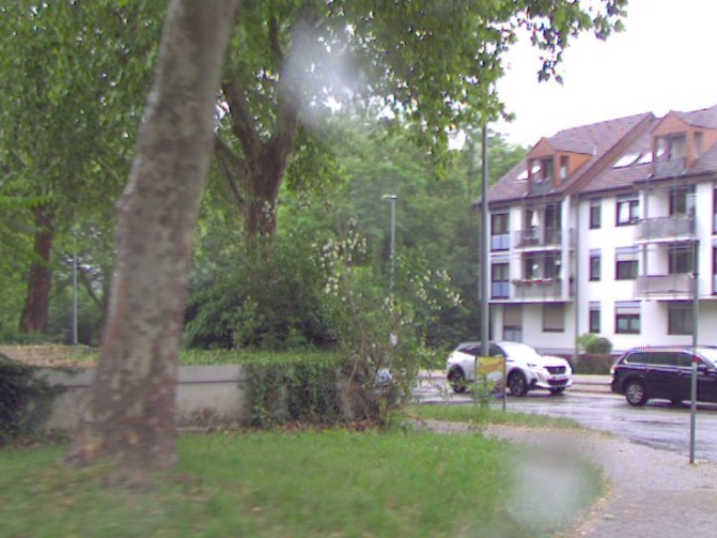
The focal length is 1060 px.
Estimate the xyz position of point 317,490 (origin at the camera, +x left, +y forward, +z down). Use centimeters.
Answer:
(31, 796, 162)

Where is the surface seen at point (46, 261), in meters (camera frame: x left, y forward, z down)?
(3.95, 13.19, -0.09)

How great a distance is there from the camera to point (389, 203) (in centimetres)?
6257

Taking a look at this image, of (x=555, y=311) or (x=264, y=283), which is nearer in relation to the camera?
(x=264, y=283)

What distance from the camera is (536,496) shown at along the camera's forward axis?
945 centimetres

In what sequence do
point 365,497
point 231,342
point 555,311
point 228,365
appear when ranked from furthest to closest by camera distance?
1. point 555,311
2. point 231,342
3. point 228,365
4. point 365,497

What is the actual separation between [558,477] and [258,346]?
723cm

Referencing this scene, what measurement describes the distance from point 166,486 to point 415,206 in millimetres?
60108

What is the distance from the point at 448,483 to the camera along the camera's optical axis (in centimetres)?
949

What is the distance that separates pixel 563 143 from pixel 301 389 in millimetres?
45911

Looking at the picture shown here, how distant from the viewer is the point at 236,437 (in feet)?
42.3

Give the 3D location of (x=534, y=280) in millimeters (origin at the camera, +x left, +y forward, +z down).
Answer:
(-9616, 58949, 701)

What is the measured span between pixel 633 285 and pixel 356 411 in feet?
136

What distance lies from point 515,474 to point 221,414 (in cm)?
535

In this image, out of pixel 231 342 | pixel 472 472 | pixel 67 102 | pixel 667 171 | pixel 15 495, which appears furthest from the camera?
pixel 667 171

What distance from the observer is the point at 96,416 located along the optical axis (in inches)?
312

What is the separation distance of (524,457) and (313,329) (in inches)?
244

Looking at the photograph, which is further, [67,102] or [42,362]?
[67,102]

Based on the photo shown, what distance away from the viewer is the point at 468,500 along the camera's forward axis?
8.77 meters

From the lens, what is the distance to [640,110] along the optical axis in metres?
62.1

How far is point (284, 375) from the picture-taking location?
49.7 feet

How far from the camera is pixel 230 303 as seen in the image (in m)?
18.0

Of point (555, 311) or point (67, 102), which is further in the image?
point (555, 311)
